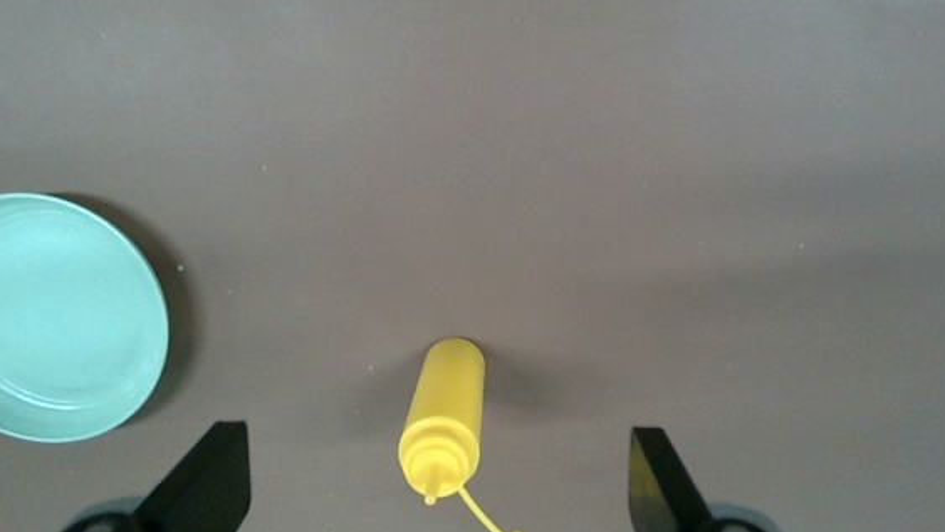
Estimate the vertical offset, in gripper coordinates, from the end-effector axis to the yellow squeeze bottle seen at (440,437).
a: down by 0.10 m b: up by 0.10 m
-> a
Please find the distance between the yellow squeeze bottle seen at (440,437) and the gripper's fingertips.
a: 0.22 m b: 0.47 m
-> a
